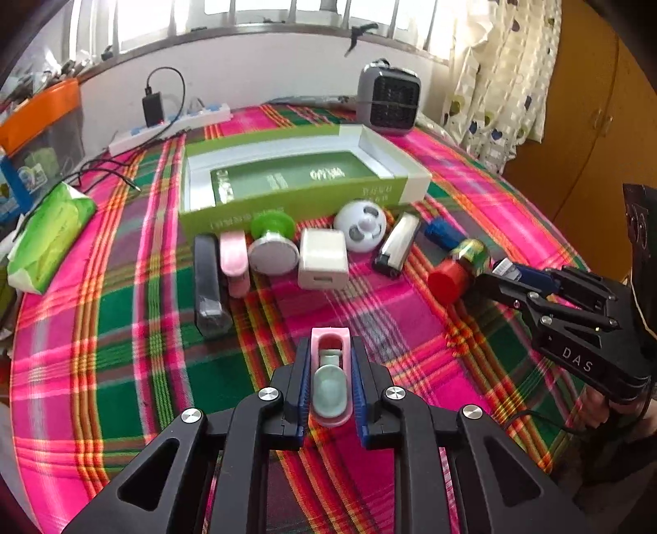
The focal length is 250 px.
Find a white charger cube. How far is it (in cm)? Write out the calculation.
Position in the image: (322, 254)
Endpoints: (299, 258), (347, 260)
Size in the image = sqrt((347 - 299)^2 + (260 - 258)^2) = 48 px
Actual size ≈ 3.1 cm
Depth = focal length * actual size / size in the image = 250 * 3.1 / 48 = 16.1 cm
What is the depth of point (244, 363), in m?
0.13
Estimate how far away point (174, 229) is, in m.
0.20
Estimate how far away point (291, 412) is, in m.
0.07
